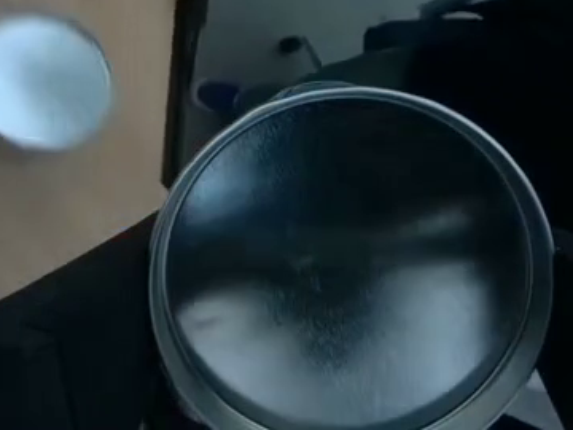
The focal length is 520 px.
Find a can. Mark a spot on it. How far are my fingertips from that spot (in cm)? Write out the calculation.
Where the fingertips would meet: at (347, 238), depth ≈ 11.0 cm
Can: at (35, 94), depth ≈ 24.9 cm
Forward = object depth - fingertip depth = 24.9 - 11.0 = 13.9 cm
Right of the fingertips ≈ -13.8 cm
Down from the fingertips ≈ -4.5 cm
Straight-line distance = √(forward² + right² + down²) = √(13.9² + (-13.8)² + (-4.5)²) = 20.1 cm
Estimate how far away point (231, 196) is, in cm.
9.1
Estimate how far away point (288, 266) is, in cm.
9.0
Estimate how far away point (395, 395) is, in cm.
8.8
